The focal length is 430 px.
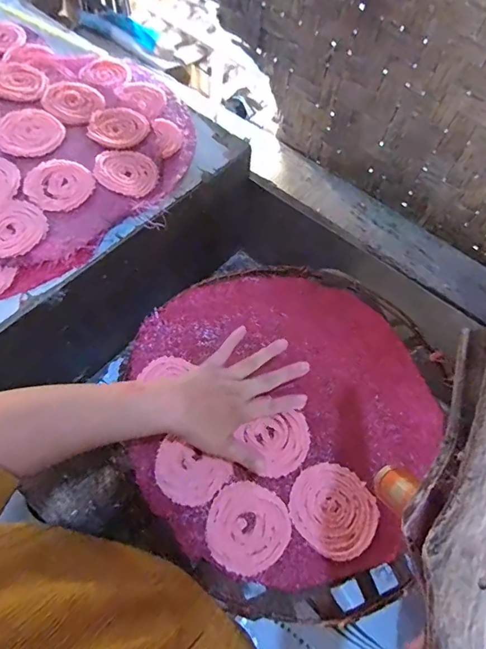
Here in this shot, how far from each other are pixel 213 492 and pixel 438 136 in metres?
0.595

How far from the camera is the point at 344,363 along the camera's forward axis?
512 mm

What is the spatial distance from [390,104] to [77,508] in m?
0.754

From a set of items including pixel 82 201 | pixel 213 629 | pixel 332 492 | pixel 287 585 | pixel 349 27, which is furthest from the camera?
pixel 349 27

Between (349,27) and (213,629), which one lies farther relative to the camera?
(349,27)

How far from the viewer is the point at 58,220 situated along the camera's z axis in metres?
0.539

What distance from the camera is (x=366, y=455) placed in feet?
1.512

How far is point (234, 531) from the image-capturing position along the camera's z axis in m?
0.413

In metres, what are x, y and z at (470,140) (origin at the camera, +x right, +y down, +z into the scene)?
(0.327, -0.265, 0.622)

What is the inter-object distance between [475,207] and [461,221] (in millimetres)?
40

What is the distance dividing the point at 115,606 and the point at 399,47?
0.721 meters

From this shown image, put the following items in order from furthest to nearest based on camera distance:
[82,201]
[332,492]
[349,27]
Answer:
[349,27] > [82,201] > [332,492]

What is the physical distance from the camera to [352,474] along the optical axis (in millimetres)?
446

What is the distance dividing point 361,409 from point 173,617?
278mm

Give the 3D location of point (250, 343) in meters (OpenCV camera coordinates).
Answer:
(0.009, 0.023, 0.526)

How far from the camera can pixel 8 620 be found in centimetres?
25.1

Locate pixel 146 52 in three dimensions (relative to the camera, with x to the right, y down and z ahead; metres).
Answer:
(-0.227, -0.640, 1.018)

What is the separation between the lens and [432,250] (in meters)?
0.777

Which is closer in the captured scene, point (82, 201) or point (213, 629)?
point (213, 629)

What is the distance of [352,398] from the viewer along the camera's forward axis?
495 mm

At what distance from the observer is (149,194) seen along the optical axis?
584 millimetres

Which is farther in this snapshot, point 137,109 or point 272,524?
point 137,109

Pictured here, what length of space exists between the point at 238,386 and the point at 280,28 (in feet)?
2.065
